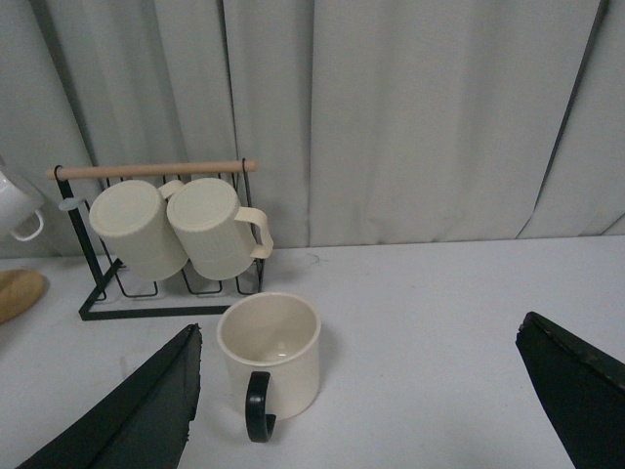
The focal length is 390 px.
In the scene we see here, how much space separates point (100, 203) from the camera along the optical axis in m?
0.403

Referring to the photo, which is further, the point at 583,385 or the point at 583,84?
the point at 583,84

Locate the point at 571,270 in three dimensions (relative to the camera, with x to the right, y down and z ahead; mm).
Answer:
(374, 45, 557)

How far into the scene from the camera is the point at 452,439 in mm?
344

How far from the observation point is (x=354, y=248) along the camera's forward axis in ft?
2.035

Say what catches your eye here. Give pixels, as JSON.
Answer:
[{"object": "cup", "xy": [270, 356]}]

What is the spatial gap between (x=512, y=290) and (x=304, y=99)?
1.223ft

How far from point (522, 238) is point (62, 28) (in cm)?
70.0

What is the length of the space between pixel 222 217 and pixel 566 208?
519mm

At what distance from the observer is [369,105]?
1.583 feet

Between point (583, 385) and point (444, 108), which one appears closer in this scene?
point (583, 385)

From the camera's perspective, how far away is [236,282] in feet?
1.646

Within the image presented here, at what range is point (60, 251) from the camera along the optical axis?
24.21 inches

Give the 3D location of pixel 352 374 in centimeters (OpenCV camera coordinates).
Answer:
(4.1, 14.3, 40.9)

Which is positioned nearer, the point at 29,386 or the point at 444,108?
the point at 29,386

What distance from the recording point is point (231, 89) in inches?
18.42

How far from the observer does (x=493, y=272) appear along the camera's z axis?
557mm

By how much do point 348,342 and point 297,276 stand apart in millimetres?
145
